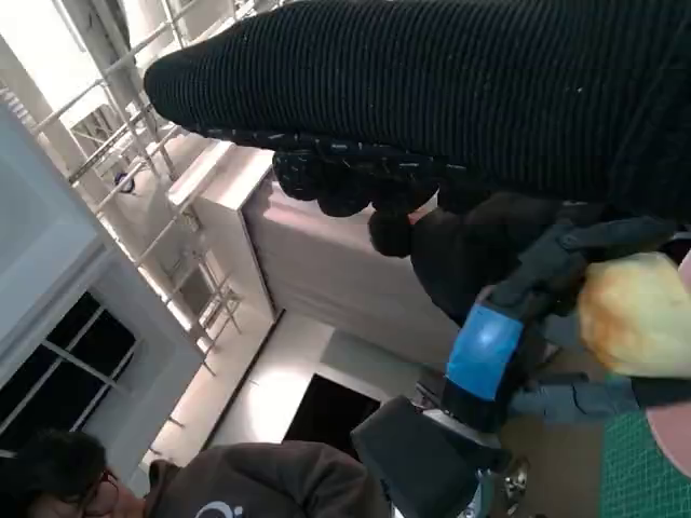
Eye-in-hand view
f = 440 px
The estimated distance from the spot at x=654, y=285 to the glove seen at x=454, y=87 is 16.5 cm.
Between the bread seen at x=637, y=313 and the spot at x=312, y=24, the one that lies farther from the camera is the bread seen at x=637, y=313.
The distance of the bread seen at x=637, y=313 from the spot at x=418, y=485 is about 13.5 cm.
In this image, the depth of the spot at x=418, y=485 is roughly 22.2 cm.
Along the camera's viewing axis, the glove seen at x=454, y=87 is 9.6 cm out.
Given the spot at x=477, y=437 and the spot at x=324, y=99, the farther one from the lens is the spot at x=477, y=437.
